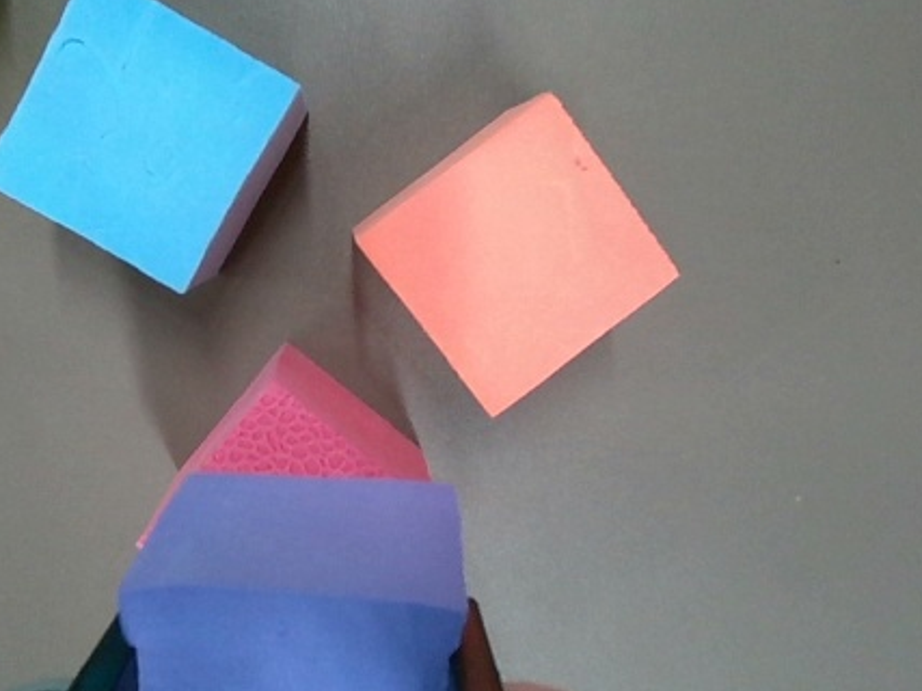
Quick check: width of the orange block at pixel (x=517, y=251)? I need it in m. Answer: 0.061
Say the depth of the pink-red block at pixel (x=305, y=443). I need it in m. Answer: 0.221
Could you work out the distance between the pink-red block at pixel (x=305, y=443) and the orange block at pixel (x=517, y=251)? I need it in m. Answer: 0.074
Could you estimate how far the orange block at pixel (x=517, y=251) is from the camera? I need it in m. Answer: 0.214
